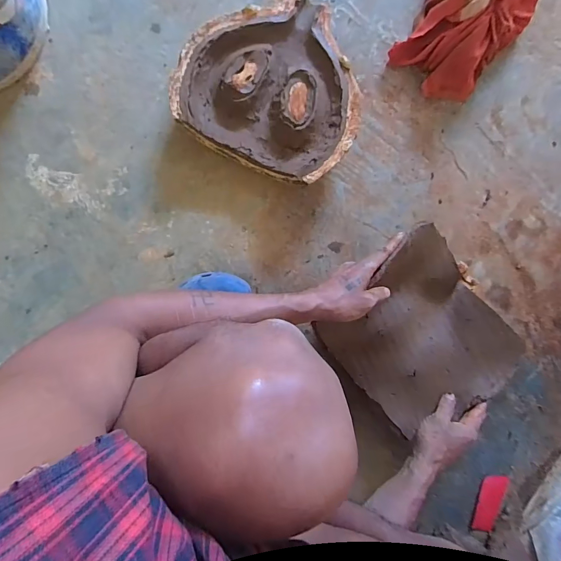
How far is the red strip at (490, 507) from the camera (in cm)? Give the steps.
Edges: (498, 475), (479, 531)
Physical size ≈ 11.1 cm
Size in the image = √((498 - 479)² + (531 - 475)²) = 59 px
Focal length ≈ 370 px
Depth = focal length · physical size / size in the image = 370 · 11.1 / 59 = 69.6 cm
